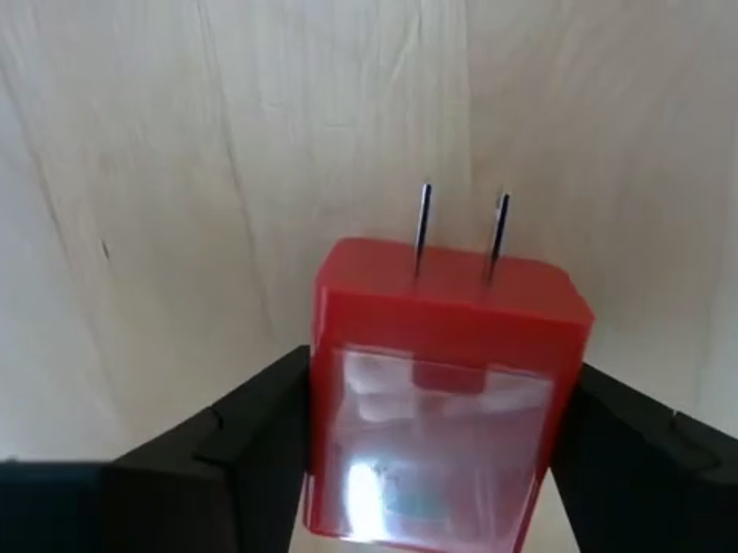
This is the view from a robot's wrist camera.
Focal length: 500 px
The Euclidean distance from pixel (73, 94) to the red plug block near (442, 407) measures 9.6 centimetres.
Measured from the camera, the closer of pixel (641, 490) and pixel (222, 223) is pixel (641, 490).
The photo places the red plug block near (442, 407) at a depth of 8.5 centimetres.
